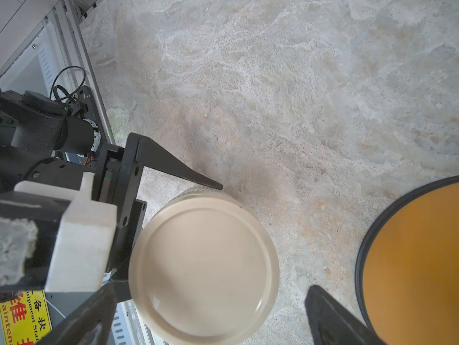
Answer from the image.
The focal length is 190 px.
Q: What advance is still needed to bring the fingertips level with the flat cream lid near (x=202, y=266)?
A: 1.5 centimeters
